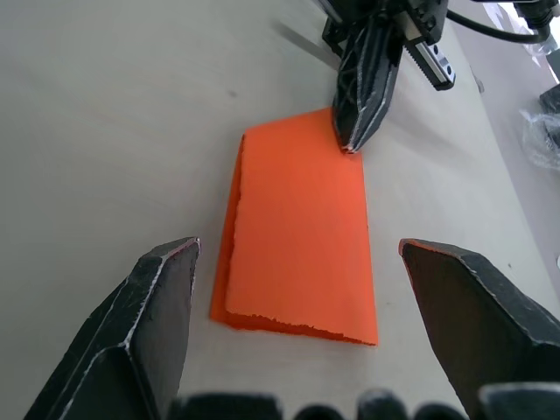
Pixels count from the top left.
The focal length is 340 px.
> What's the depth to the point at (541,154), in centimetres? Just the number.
32.8
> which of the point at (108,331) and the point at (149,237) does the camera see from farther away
point at (149,237)
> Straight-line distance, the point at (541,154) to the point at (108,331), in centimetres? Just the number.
39.7
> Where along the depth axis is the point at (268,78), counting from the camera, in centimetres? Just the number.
15.9
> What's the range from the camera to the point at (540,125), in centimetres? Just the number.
33.7
